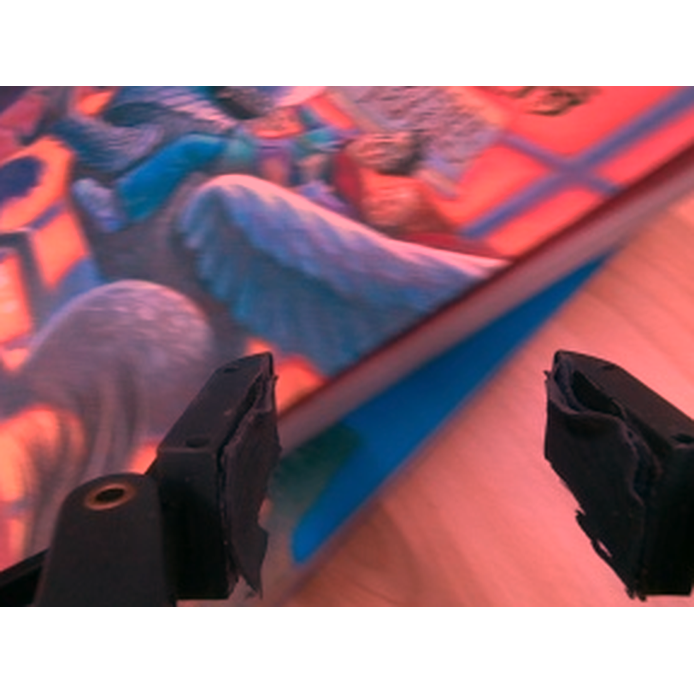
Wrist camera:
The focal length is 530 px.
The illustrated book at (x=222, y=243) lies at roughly 5.5 in from the camera.
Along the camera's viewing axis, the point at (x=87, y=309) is 5.2 in out.
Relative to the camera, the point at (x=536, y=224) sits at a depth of 5.1 in.
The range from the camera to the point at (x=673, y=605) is 5.6 in.
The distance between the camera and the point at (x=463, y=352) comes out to 5.4 in.
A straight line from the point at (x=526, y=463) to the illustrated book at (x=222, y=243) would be 4.4 in long.
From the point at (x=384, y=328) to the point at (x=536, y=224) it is 1.8 in.
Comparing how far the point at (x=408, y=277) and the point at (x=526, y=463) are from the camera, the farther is the point at (x=526, y=463).
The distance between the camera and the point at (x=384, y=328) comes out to 4.9 in.
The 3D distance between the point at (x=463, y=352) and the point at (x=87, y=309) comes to 3.8 in.
